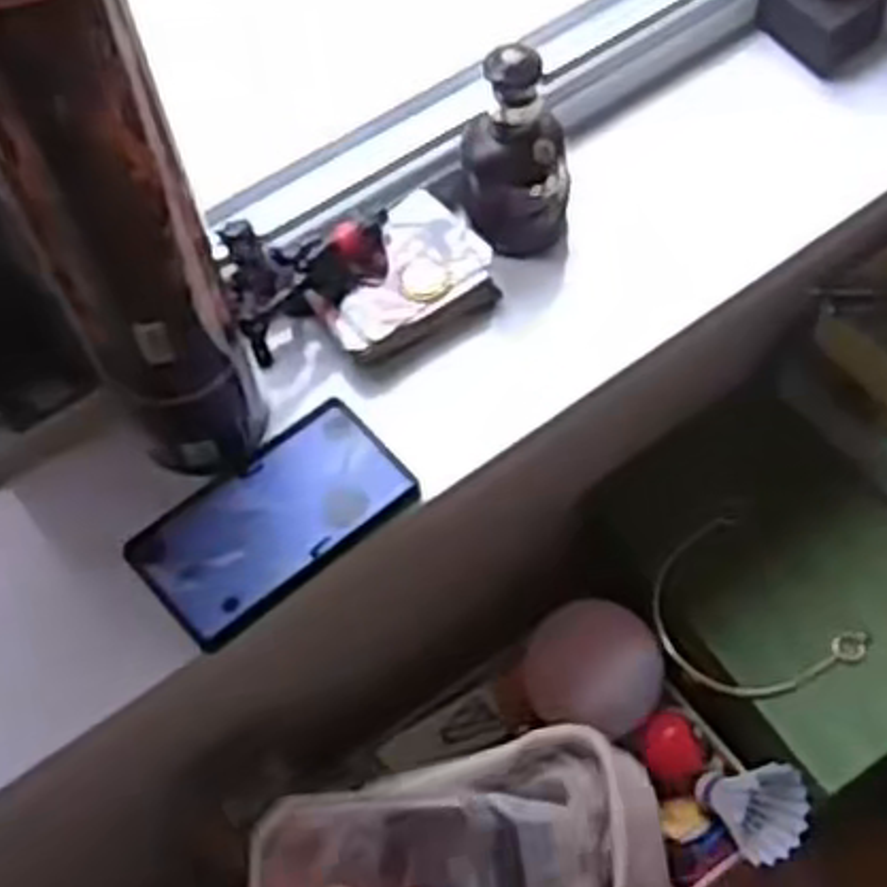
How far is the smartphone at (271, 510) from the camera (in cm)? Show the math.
Edges: (159, 603), (379, 439)
Actual size across the view: about 14.1 cm
Size in the image = sqrt((379 - 159)^2 + (603 - 439)^2) = 274 px
Focal length: about 1350 px
Distance from the camera = focal length * actual size / size in the image = 1350 * 14.1 / 274 = 69.5 cm
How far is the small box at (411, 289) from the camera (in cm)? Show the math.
Edges: (339, 347), (472, 228)
Actual size across the view: about 10.0 cm
Size in the image = sqrt((472 - 339)^2 + (347 - 228)^2) = 178 px
Distance from the camera = focal length * actual size / size in the image = 1350 * 10.0 / 178 = 75.8 cm
